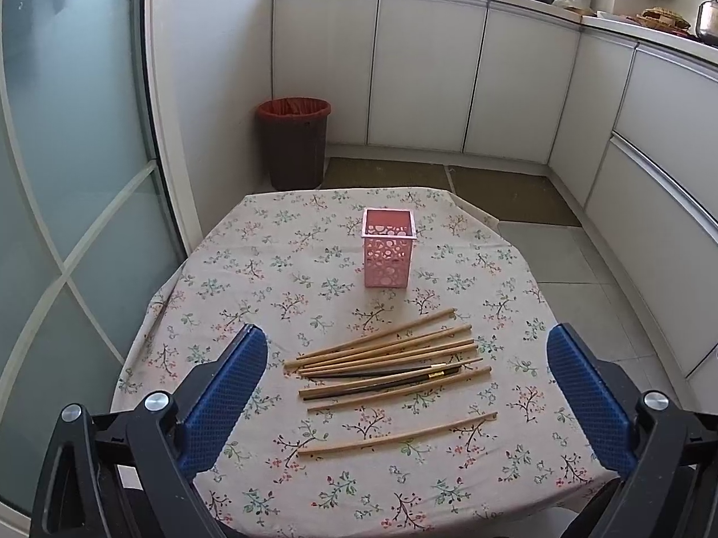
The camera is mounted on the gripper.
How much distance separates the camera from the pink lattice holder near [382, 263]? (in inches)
20.4
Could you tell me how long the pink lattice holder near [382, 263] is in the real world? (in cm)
12.1
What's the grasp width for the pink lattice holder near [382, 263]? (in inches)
2.7
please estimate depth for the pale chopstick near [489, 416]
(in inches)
15.0
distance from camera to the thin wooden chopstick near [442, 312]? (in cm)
51.2
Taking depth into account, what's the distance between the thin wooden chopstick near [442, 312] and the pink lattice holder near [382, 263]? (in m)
0.116
